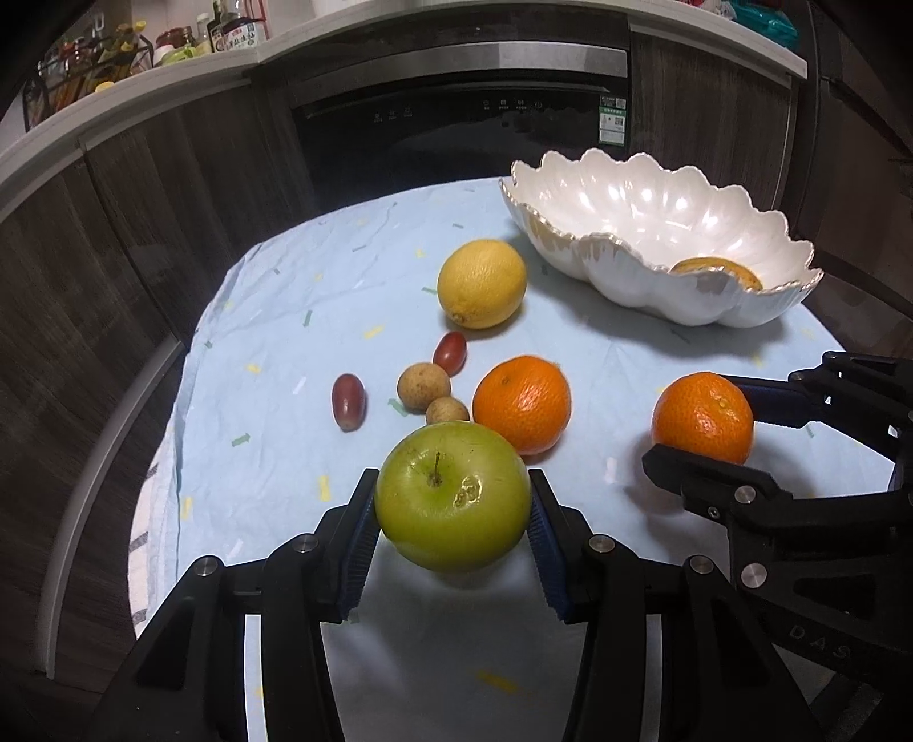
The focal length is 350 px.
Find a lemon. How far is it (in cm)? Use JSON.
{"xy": [483, 279], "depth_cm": 19.4}
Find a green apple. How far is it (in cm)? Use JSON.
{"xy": [451, 498], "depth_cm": 8.8}
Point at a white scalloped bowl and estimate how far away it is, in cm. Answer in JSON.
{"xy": [613, 225], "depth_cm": 29.9}
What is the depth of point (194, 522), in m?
0.149
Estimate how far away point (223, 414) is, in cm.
19.8
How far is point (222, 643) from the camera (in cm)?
4.6
